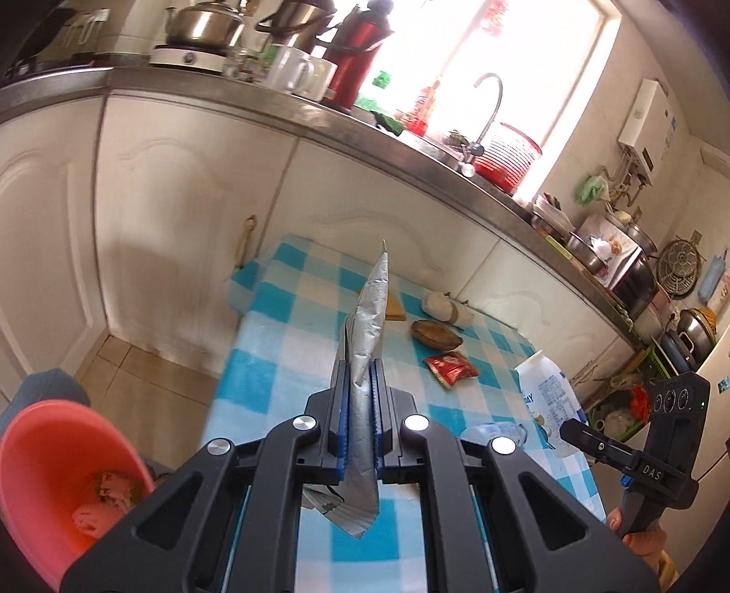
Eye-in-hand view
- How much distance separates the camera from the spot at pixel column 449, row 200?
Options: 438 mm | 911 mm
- 438 mm
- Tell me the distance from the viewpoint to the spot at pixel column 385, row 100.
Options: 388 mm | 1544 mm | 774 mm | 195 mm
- 774 mm
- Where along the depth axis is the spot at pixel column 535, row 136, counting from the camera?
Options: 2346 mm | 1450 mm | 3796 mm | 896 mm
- 896 mm
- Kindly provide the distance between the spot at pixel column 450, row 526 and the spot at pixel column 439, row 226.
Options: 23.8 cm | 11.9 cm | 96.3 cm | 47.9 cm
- 47.9 cm
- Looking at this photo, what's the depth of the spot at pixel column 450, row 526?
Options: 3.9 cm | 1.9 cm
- 3.9 cm
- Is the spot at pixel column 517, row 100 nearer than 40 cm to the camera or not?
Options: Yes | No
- No
